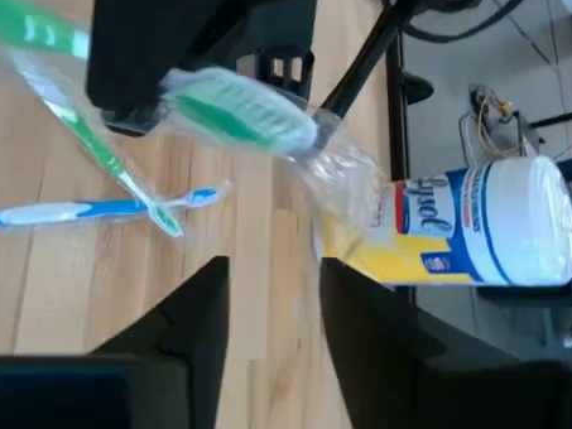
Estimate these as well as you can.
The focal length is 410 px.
Swinging the camera to the left, is the blue brush at column 85, row 211 lost from view later or earlier than the middle of the current shot?
Later

For the green toothbrush at column 236, row 111 and the blue brush at column 85, row 211 to be equally far from the camera by moving only the green toothbrush at column 236, row 111, should the green toothbrush at column 236, row 111 go toward the camera or away from the camera?
Away from the camera

To centre the blue brush at column 85, row 211 in the photo, should the blue brush at column 85, row 211 be slid right or left, as seen from the camera?
Right

If the green toothbrush at column 236, row 111 were put where the blue brush at column 85, row 211 is and the blue brush at column 85, row 211 where the green toothbrush at column 236, row 111 is, would the blue brush at column 85, row 211 be moving toward the camera?
Yes

